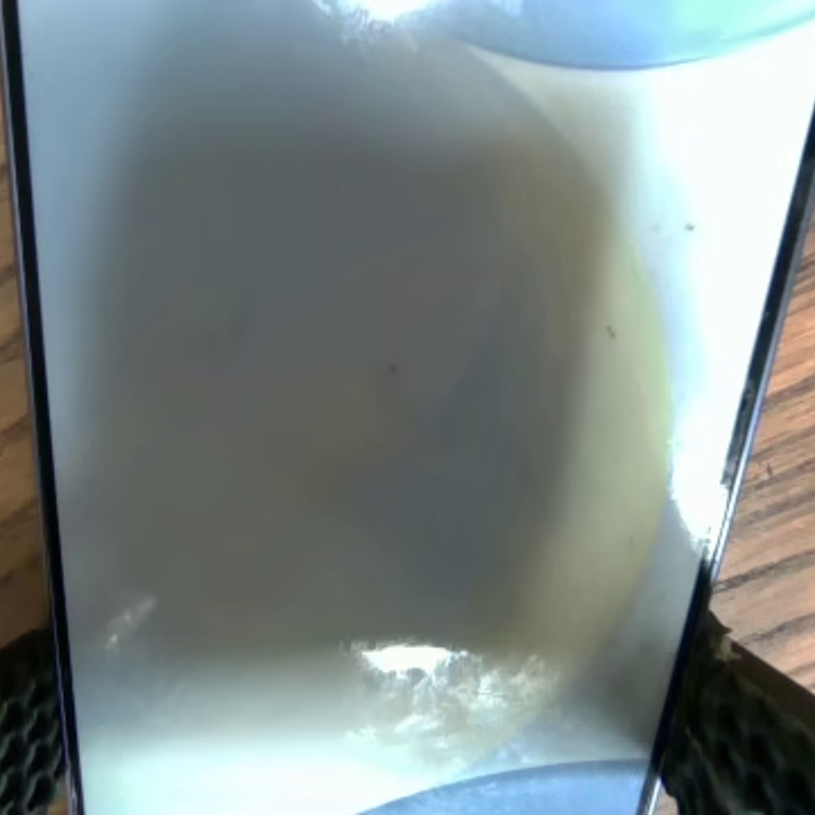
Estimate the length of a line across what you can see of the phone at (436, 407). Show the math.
True span: about 7.9 cm
Edges: (32, 407), (757, 407)
Apparent span = 757 - 32 = 725 px
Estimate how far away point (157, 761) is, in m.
0.093
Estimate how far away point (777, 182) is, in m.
0.071
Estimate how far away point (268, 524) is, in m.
0.082
